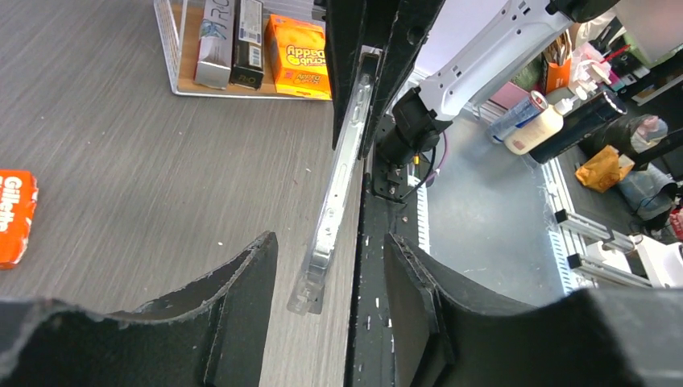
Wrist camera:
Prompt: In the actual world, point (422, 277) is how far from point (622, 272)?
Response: Somewhere around 94.1 centimeters.

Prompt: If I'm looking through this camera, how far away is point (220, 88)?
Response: 53.8 centimeters from the camera.

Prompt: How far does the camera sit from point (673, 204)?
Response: It's 278.8 centimeters away.

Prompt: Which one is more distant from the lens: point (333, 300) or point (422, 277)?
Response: That's point (333, 300).

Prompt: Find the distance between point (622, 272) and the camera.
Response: About 78.5 centimeters from the camera.

